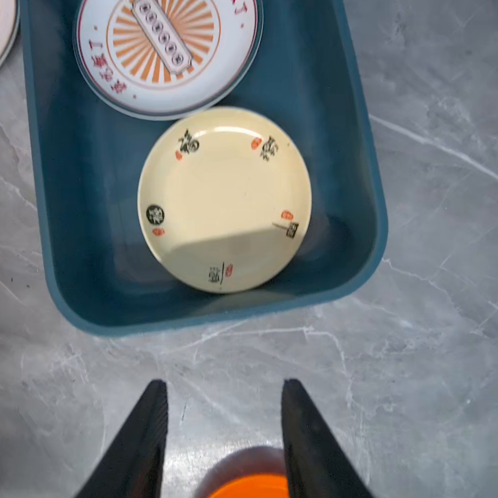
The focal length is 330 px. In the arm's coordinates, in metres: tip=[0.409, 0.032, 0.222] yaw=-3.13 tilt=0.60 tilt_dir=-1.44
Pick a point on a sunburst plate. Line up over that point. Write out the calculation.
Sunburst plate: at (168, 25)
Where the gripper would land: (236, 312)
Error right in the picture ≈ -0.063 m
Error up in the picture ≈ 0.238 m
Picture right, in the arm's axes = (cos(yaw), sin(yaw)) = (cos(-3.13), sin(-3.13)) = (-1.000, -0.012)
Picture up, in the arm's axes = (-sin(yaw), cos(yaw)) = (0.012, -1.000)
Move = error right × picture right + error up × picture up = -0.063 × (-1.000, -0.012) + 0.238 × (0.012, -1.000) = (0.066, -0.237) m
Target = tip + move = (0.409, 0.032) + (0.066, -0.237) = (0.475, -0.205) m
Length of the move = √(0.066² + (-0.237)²) = 0.246 m
Lined up before the move (within 0.02 m)? 0.246 ≥ 0.02, so no
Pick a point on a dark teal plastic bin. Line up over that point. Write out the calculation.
Dark teal plastic bin: at (78, 207)
Where the gripper would land: (236, 312)
Error right in the picture ≈ -0.135 m
Error up in the picture ≈ 0.075 m
Picture right, in the arm's axes = (cos(yaw), sin(yaw)) = (cos(-3.13), sin(-3.13)) = (-1.000, -0.012)
Picture up, in the arm's axes = (-sin(yaw), cos(yaw)) = (0.012, -1.000)
Move = error right × picture right + error up × picture up = -0.135 × (-1.000, -0.012) + 0.075 × (0.012, -1.000) = (0.136, -0.073) m
Target = tip + move = (0.409, 0.032) + (0.136, -0.073) = (0.545, -0.041) m
Length of the move = √(0.136² + (-0.073)²) = 0.154 m
Lined up before the move (within 0.02 m)? 0.154 ≥ 0.02, so no
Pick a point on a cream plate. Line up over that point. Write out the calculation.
Cream plate: at (225, 199)
Where the gripper would land: (236, 312)
Error right in the picture ≈ -0.011 m
Error up in the picture ≈ 0.082 m
Picture right, in the arm's axes = (cos(yaw), sin(yaw)) = (cos(-3.13), sin(-3.13)) = (-1.000, -0.012)
Picture up, in the arm's axes = (-sin(yaw), cos(yaw)) = (0.012, -1.000)
Move = error right × picture right + error up × picture up = -0.011 × (-1.000, -0.012) + 0.082 × (0.012, -1.000) = (0.012, -0.082) m
Target = tip + move = (0.409, 0.032) + (0.012, -0.082) = (0.421, -0.050) m
Length of the move = √(0.012² + (-0.082)²) = 0.083 m
Lined up before the move (within 0.02 m)? 0.083 ≥ 0.02, so no
